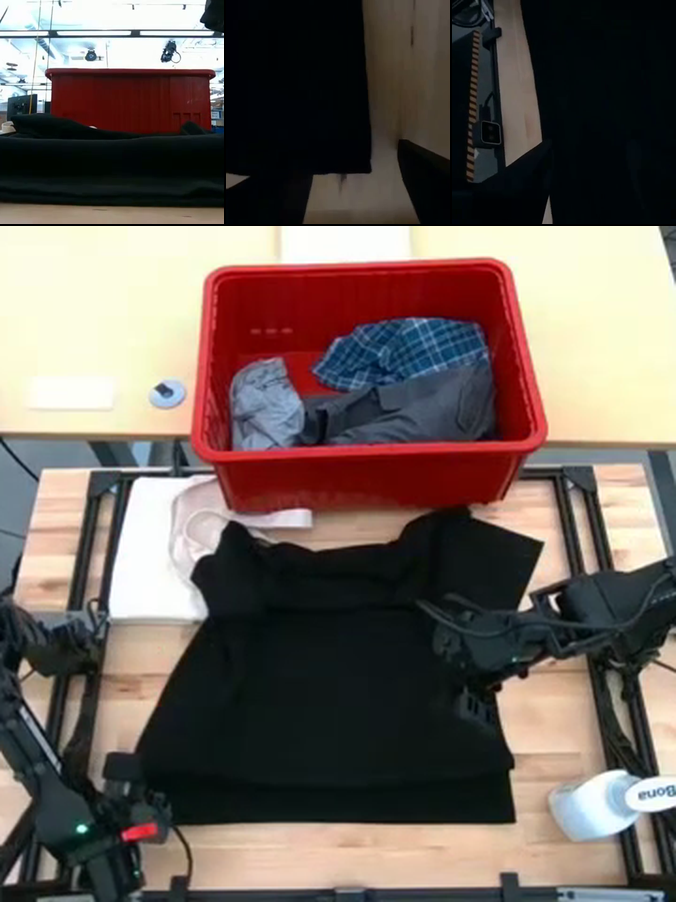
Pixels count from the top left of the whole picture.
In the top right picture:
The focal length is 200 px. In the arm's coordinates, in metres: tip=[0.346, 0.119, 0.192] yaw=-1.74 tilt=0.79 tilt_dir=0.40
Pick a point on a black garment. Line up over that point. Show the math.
Black garment: pixel (653, 93)
Going straight down, the gripper lands at: (649, 162)
Error right in the picture ≈ 0.014 m
Error up in the picture ≈ 0.100 m
Picture right, in the arm's axes = (cos(yaw), sin(yaw)) = (cos(-1.74), sin(-1.74)) = (-0.168, -0.986)
Picture up, in the arm's axes = (-sin(yaw), cos(yaw)) = (0.986, -0.168)
Move = error right * picture right + error up * picture up = 0.014 * (-0.168, -0.986) + 0.100 * (0.986, -0.168) = (0.096, -0.031) m
Target = tip + move = (0.346, 0.119) + (0.096, -0.031) = (0.442, 0.088) m
Distance to move = sqrt(0.096^2 + (-0.031)^2) = 0.101 m
Lined up already (within 0.02 m)? 0.101 >= 0.02, so no
